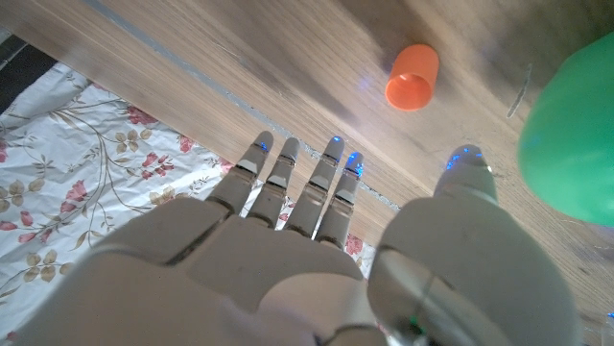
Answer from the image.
<question>The cap @ (413, 77) — depth in centimetres?</question>
<answer>12.8</answer>
<question>does the surface at (388, 57) exceed 8.2 centimetres in distance from the camera
(yes/no)</question>
<answer>Yes</answer>
<question>In this picture, how far from the camera is the surface at (493, 161) in centimetres?</question>
<answer>18.1</answer>
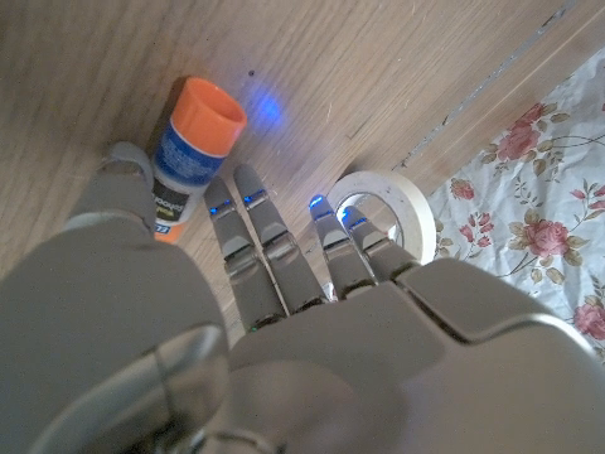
<question>The tape roll @ (395, 208) — depth in centimetres?</question>
<answer>23.3</answer>
<question>does the surface at (201, 246) exceed 50 centimetres in distance from the camera
(yes/no)</question>
<answer>No</answer>
<question>In this picture, how far from the camera is the surface at (285, 148) in centimetres?</question>
<answer>19.2</answer>
